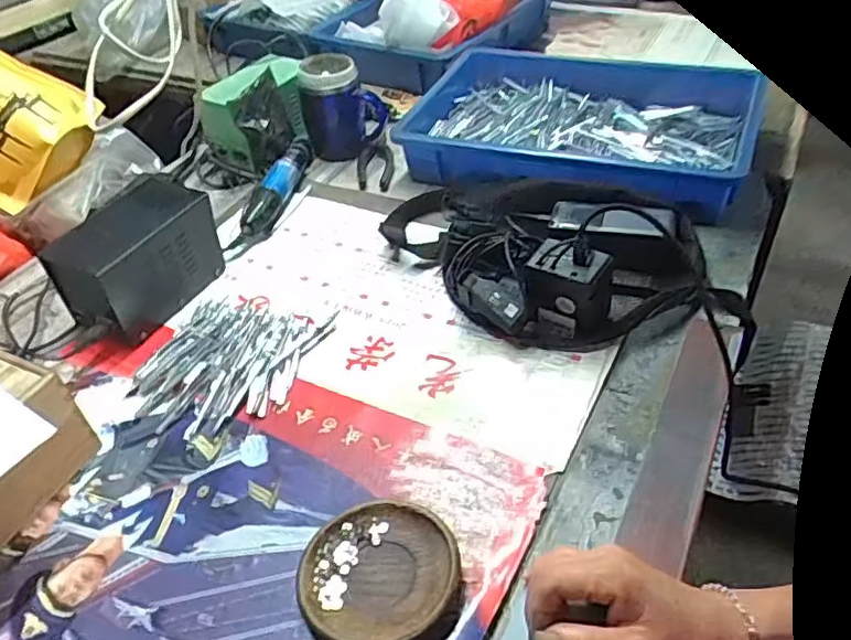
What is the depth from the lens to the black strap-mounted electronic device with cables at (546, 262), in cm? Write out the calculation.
Edge pixels: (380, 226), (752, 345)
Physical size across the view ≈ 41.6 cm
Size in the image = √((752 − 380)² + (345 − 226)²) = 391 px
Focal length ≈ 660 px
Depth = focal length × physical size ÷ size in the image = 660 × 41.6 ÷ 391 = 70.2 cm
